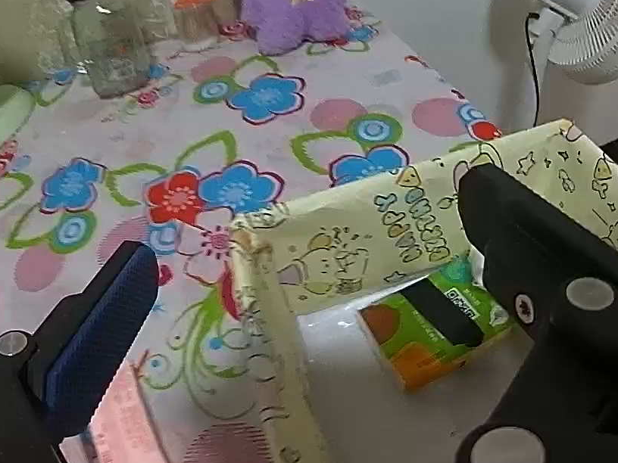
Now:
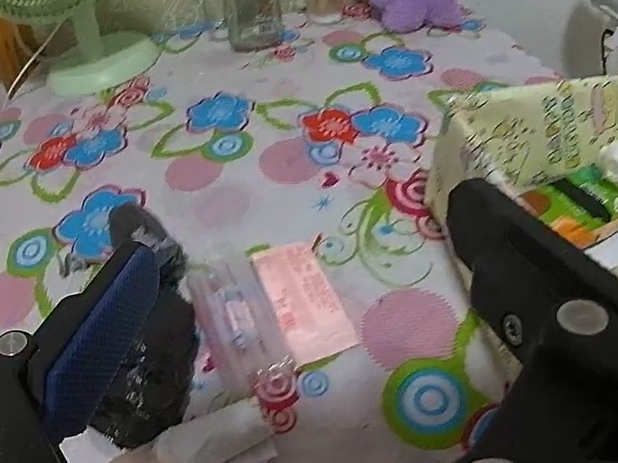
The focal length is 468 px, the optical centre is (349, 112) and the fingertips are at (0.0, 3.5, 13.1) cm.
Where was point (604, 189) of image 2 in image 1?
[476, 298]
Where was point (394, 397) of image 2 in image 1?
out of view
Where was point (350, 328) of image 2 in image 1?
out of view
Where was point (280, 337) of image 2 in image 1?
out of view
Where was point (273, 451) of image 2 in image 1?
out of view
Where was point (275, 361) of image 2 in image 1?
out of view
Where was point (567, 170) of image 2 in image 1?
[433, 264]
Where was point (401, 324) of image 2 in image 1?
out of view
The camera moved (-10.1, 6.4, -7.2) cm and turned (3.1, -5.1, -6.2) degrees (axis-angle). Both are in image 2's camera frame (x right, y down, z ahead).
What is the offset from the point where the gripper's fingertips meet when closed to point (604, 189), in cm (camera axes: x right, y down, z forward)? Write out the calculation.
Same point in image 1: (476, 298)
Lens distortion: large, but it mostly cancels out here
Corrected for the turn = (476, 298) rotated by (-3.1, 5.1, 6.2) degrees = (502, 349)
Shift in y = 349 − 189 = 160 px
Pixels from centre = 349 − 112 = 237 px
Depth = (focal length × move down − pixels from centre × move ahead) ÷ shift = (468 × 6.4 − 237 × (-7.2)) ÷ 160 = (2995.2 − (-1706.4)) ÷ 160 = 4701.6 ÷ 160 = 29.4 cm
Right of the camera ≈ 18.2 cm
Down from the camera ≈ 5.5 cm
From the fingertips = (right, down, depth) − fingertips = (18.2, 5.5, 29.4) − (0.0, 3.5, 13.1) = (18.2, 2.0, 16.3) cm
Between the fingers? no
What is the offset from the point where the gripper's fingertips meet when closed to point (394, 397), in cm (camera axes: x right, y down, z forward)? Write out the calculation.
Same point in image 1: out of view, so can't triangulate
Depth by eye ≈ 21.4 cm
Right of the camera ≈ 2.4 cm
Down from the camera ≈ 15.1 cm
From the fingertips = (right, down, depth) − fingertips = (2.4, 15.1, 21.4) − (0.0, 3.5, 13.1) = (2.4, 11.6, 8.3) cm
Between the fingers? no
